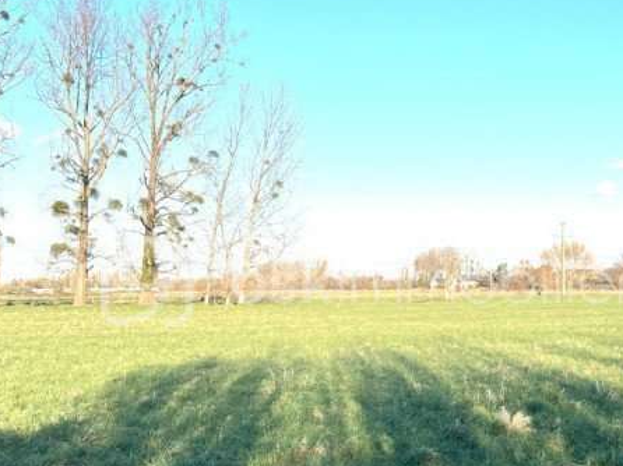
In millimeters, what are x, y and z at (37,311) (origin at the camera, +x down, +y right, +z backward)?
(3723, -12536, -34773)

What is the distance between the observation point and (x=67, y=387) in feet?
39.2

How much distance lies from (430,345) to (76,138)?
97.2 ft

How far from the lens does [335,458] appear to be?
22.9 ft

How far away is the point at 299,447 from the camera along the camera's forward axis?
7.33 m

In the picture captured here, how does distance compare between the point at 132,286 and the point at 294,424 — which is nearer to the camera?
the point at 294,424

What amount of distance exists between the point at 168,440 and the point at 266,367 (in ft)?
19.2

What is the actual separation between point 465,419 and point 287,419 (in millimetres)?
2180

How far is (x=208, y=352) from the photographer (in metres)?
17.0

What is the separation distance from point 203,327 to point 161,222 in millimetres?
18791

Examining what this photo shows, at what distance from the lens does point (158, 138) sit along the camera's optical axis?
43886mm

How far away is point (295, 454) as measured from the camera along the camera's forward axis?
23.3 feet

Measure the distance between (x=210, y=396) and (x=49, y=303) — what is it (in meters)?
35.2

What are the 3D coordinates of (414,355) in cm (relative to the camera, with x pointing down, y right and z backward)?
(270, 227, -1581)

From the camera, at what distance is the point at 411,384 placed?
37.7ft

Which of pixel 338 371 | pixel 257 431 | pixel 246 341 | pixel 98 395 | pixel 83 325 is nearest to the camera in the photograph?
pixel 257 431

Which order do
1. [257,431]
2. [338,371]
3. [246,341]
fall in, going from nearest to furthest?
[257,431] → [338,371] → [246,341]

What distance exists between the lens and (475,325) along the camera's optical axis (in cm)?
2624

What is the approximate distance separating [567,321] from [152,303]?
23.1 metres

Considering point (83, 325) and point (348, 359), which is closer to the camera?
point (348, 359)

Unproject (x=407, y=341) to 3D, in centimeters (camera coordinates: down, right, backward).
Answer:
(293, 259, -1942)

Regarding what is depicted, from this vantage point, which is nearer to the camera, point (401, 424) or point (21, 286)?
point (401, 424)

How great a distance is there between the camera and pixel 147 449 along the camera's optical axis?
7.72 metres
